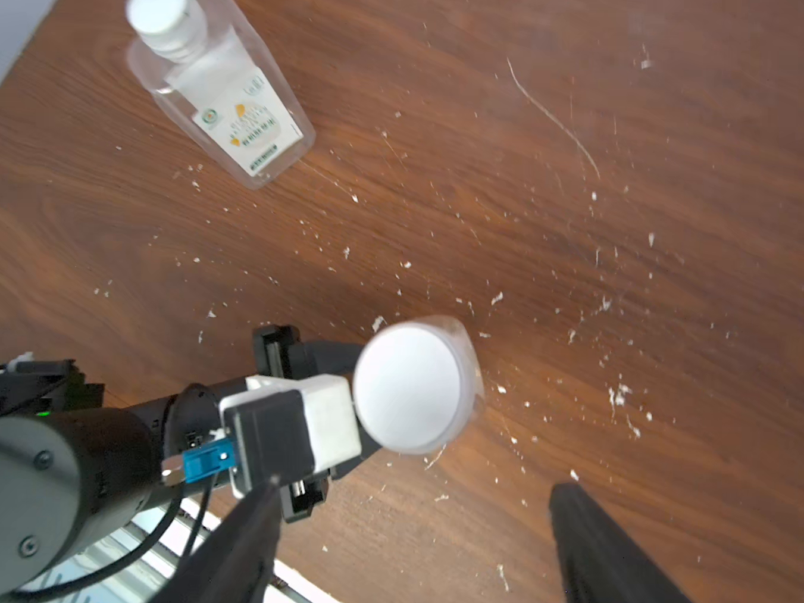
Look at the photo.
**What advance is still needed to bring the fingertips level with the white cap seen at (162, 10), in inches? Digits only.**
8.6

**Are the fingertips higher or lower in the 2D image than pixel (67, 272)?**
lower

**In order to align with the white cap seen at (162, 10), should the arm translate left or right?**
left

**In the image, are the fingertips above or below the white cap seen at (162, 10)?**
below

